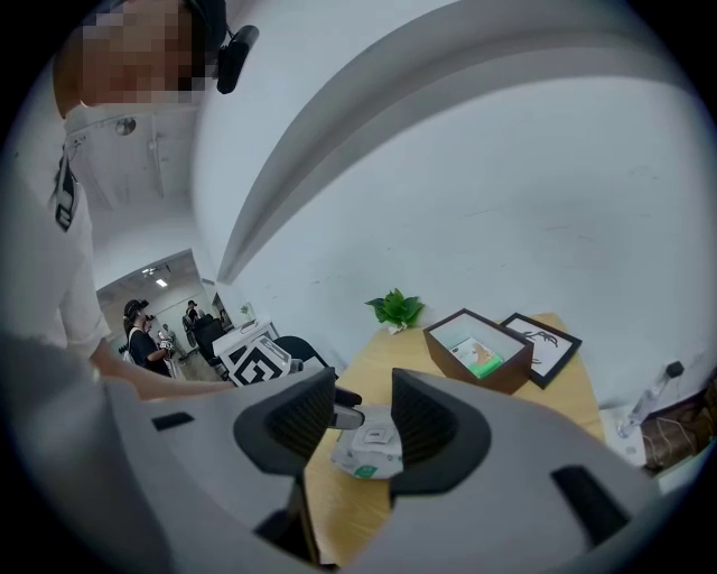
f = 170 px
Give me the depth of pixel (285, 329). Round it.
=> 141 centimetres
distance from pixel (485, 313) to pixel (419, 161)? Round it.
=> 48 centimetres
Answer this for the image: pixel (499, 380) closer to the camera than pixel (485, 313)? (Y/N)
=> Y
